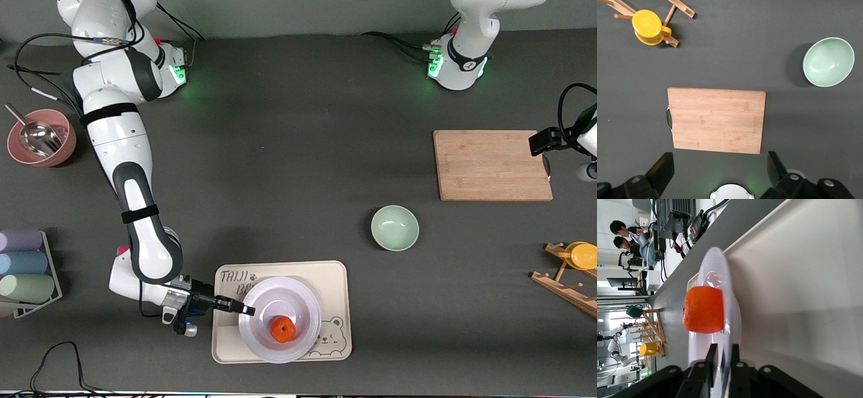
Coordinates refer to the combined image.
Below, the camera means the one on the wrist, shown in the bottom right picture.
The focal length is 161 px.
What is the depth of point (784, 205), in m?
0.150
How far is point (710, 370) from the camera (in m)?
0.122
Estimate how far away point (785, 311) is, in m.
0.159
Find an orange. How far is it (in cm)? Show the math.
Location: (703, 309)
Edge pixels: (703, 286), (703, 333)
Apparent size = 333 - 286 = 47 px
Physical size ≈ 5.9 cm
Depth = focal length * physical size / apparent size = 161 * 5.9 / 47 = 20.2 cm
